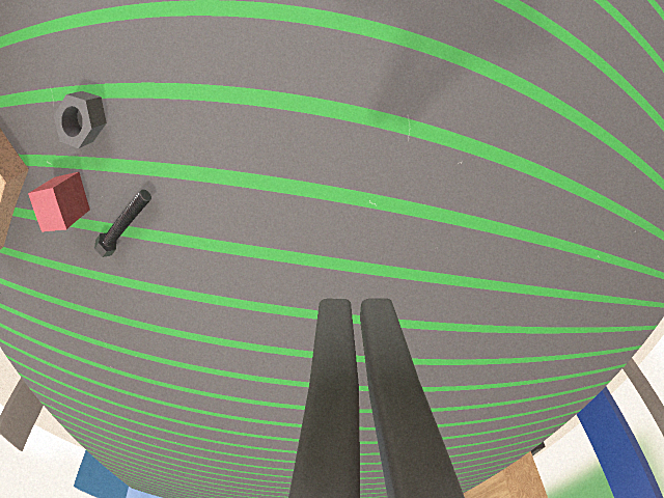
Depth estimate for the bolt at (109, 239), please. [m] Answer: That's 0.182 metres.
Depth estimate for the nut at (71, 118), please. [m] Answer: That's 0.138 metres.
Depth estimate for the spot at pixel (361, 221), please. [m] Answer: That's 0.198 metres.
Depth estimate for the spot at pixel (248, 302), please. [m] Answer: That's 0.231 metres.
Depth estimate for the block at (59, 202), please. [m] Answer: That's 0.146 metres.
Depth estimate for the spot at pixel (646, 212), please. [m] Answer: That's 0.202 metres.
